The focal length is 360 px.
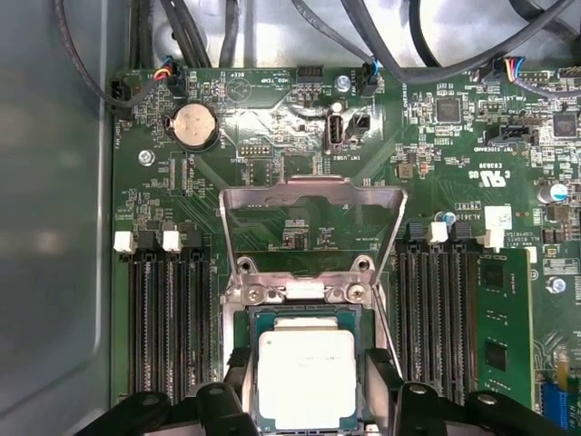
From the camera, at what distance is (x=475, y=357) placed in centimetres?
16.2

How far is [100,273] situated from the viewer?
0.528ft

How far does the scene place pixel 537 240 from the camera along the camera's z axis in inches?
6.78

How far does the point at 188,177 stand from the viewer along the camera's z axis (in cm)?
17.1

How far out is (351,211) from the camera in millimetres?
172

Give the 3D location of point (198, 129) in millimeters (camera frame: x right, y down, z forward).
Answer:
(-42, -43, 167)

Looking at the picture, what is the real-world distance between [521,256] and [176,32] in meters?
0.191

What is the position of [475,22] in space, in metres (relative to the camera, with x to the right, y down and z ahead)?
(0.101, -0.108, 0.193)

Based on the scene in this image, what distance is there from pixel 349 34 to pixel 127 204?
145 millimetres

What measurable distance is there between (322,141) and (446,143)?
0.198ft

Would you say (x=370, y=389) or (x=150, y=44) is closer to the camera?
(x=370, y=389)

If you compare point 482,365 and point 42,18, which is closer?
point 42,18

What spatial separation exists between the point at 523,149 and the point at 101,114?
7.96 inches

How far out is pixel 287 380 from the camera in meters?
0.157

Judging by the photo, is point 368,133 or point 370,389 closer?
point 370,389

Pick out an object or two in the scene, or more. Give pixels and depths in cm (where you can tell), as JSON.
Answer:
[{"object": "cpu cover", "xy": [313, 189]}, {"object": "green motherboard", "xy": [272, 136], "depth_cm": 17.3}]

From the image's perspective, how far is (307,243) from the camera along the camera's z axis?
17.0cm

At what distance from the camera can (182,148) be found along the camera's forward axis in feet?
0.564
